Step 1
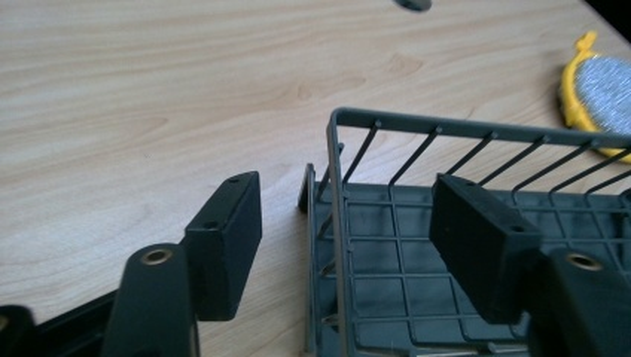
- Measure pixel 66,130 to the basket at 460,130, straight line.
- 0.240 m
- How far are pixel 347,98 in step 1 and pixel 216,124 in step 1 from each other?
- 0.108 m
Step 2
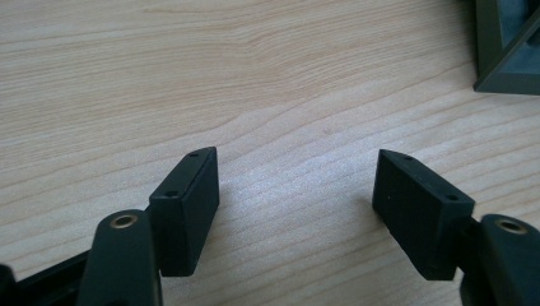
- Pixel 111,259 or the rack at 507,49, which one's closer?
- pixel 111,259
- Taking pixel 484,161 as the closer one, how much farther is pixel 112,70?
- 0.022 m
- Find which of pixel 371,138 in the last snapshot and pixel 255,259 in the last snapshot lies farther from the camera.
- pixel 371,138 in the last snapshot
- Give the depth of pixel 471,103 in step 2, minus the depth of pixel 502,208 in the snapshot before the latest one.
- 0.063 m
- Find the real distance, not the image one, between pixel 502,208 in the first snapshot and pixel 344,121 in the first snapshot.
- 0.073 m
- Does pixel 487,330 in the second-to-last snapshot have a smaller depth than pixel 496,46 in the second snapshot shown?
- no
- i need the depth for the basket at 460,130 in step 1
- 0.140 m
